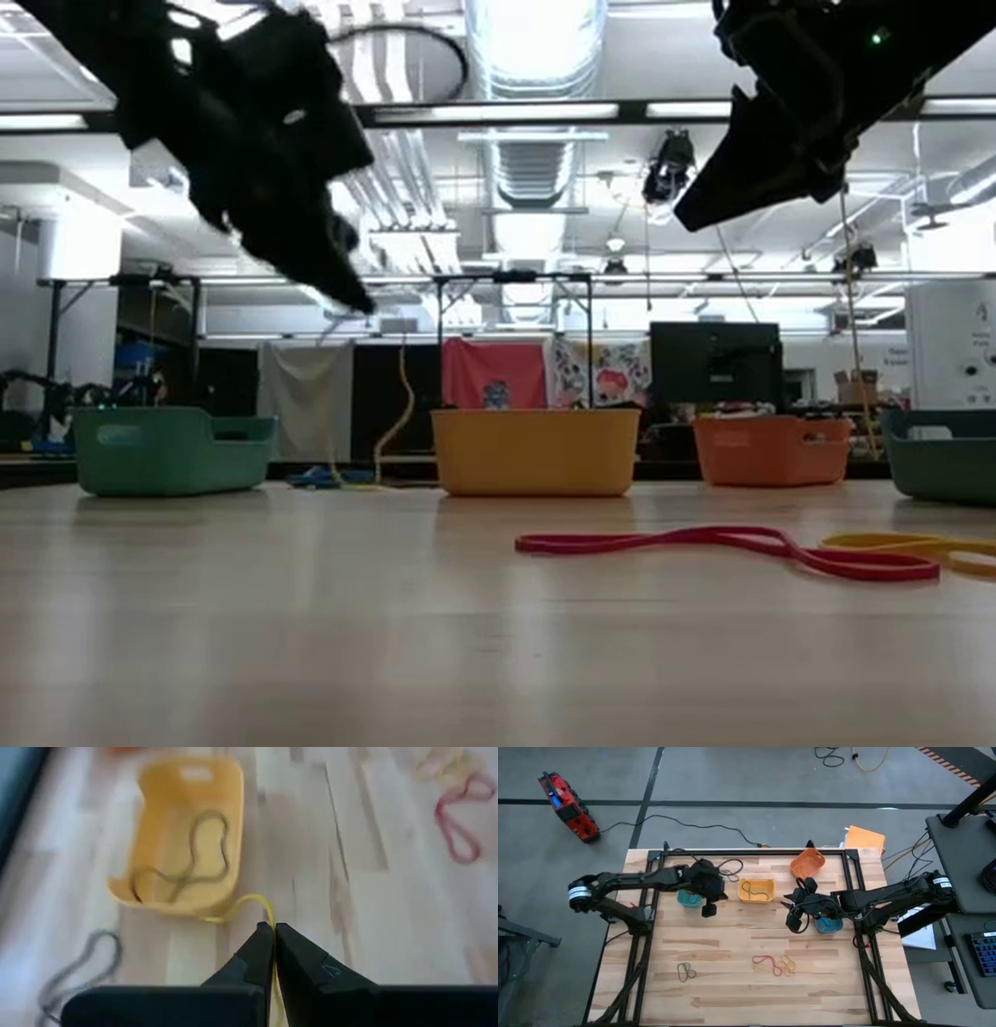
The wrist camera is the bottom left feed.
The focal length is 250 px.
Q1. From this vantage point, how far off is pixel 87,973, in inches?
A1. 9

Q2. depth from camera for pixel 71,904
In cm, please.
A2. 25

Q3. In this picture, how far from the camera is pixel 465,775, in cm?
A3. 30

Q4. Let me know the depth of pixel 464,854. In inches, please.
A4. 10

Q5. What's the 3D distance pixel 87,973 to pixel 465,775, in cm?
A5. 47

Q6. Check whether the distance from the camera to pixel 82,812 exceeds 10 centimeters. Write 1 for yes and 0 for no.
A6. 1

